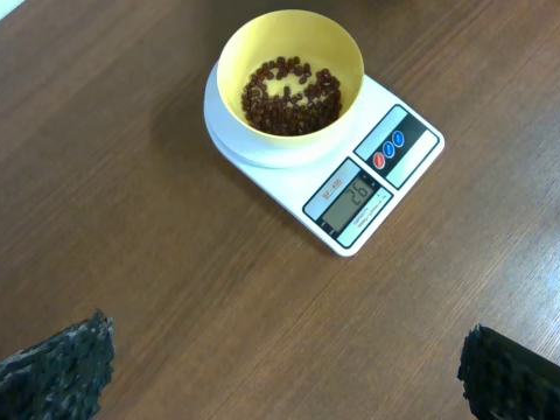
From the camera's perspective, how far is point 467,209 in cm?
35.1

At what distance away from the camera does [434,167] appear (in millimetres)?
365

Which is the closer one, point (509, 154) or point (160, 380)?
point (160, 380)

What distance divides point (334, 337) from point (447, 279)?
11.5 centimetres

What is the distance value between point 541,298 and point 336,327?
0.185 meters

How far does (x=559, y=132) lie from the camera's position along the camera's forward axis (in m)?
0.364

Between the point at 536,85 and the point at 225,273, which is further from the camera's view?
the point at 536,85

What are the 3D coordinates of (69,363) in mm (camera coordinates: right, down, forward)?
(-43, 32, 79)

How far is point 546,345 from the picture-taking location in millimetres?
315

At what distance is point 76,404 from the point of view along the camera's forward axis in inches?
3.30

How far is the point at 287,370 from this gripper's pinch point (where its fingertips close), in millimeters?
254

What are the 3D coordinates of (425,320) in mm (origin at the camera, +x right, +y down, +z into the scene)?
(128, 97, 328)

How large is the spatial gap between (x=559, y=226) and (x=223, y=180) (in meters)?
0.321

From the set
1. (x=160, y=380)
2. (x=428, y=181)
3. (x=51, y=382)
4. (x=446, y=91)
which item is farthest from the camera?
(x=446, y=91)

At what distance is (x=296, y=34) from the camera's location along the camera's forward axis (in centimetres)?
33.9

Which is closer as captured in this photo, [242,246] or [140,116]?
[242,246]

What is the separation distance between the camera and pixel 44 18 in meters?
0.451

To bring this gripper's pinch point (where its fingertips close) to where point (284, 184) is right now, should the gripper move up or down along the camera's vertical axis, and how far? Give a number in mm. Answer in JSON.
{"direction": "up", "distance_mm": 57}

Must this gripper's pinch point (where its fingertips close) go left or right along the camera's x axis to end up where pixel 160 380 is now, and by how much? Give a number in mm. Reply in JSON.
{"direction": "left", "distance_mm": 107}

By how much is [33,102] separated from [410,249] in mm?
426

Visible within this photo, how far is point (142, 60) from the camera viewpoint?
425 millimetres

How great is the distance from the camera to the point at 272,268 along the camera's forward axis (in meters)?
0.351

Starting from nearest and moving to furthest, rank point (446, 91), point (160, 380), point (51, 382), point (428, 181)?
point (51, 382) < point (160, 380) < point (428, 181) < point (446, 91)

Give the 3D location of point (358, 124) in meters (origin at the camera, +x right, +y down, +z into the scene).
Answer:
(0.075, -0.081, 0.357)

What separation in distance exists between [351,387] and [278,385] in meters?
0.063

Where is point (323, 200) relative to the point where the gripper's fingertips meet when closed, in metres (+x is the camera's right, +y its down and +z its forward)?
(0.037, -0.043, 0.247)

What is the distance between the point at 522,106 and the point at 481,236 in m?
0.146
